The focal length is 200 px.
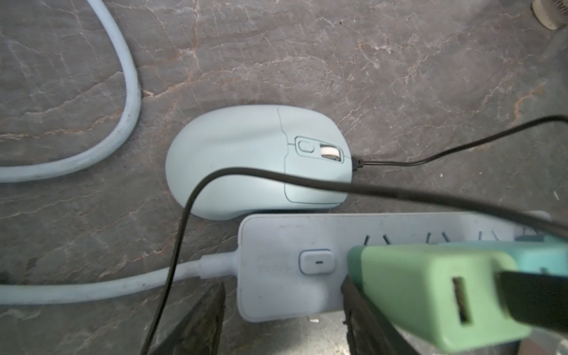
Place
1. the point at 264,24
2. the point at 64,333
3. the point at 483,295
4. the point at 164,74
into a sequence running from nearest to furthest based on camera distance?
the point at 483,295, the point at 64,333, the point at 164,74, the point at 264,24

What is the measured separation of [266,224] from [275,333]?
0.206 feet

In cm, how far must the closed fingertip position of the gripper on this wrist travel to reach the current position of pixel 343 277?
3.1

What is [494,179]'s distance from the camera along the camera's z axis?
18.4cm

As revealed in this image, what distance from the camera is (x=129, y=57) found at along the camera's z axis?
12.2 centimetres

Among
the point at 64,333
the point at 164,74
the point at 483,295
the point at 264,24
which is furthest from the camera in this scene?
the point at 264,24

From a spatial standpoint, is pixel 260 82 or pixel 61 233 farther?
pixel 260 82

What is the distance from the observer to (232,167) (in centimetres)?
9.4

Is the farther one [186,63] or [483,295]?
[186,63]

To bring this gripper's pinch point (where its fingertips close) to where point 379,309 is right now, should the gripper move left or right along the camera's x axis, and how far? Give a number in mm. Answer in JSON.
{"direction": "right", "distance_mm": 38}

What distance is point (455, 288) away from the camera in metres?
0.062

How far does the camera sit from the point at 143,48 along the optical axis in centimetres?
13.2

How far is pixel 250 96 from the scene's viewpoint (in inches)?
5.62

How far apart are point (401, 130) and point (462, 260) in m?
0.131

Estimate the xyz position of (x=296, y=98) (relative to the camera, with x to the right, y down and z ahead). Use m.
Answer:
(0.011, -0.057, 0.152)

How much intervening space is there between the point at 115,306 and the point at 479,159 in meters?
0.289

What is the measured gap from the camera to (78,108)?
114 millimetres

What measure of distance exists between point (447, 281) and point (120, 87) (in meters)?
0.182

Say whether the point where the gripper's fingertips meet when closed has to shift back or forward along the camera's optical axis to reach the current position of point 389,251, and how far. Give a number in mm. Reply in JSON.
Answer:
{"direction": "back", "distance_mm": 17}

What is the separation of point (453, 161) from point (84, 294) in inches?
10.45

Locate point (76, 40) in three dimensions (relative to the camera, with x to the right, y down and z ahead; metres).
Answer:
(-0.127, -0.080, 0.123)

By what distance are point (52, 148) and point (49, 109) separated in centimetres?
2.2

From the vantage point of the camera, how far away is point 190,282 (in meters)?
0.108

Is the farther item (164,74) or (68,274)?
(164,74)

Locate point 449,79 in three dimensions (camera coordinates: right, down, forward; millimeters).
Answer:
(169, -94, 201)

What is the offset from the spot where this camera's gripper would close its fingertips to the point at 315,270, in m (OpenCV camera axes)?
(0.016, -0.009, 0.002)

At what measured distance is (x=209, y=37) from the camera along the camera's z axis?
146 mm
